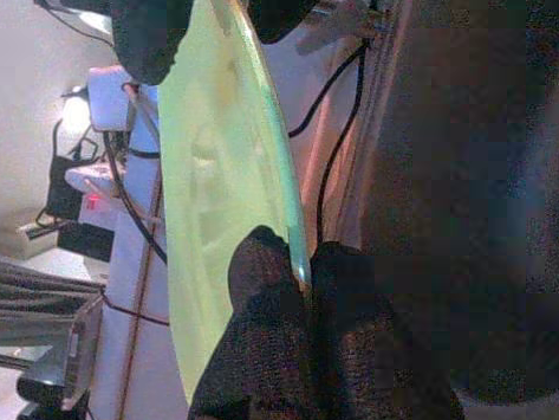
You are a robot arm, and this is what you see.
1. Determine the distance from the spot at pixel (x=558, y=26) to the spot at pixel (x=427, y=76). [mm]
119 millimetres.
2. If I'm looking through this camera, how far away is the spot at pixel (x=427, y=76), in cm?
43.6 centimetres.
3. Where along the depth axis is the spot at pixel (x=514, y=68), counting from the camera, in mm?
435 millimetres.
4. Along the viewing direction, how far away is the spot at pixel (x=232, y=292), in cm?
9.0 centimetres.
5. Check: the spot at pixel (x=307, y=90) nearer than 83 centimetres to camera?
Yes.
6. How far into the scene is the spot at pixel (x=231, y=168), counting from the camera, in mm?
179 millimetres.
